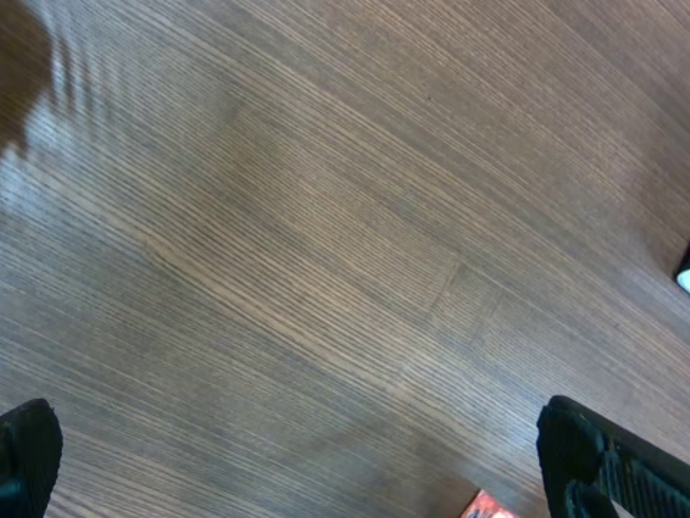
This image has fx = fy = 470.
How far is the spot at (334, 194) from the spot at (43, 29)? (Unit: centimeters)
17.4
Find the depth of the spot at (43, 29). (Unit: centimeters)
22.2
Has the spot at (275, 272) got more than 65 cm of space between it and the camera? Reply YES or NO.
NO
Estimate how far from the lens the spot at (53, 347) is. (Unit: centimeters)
22.1
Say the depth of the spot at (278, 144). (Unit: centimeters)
26.3
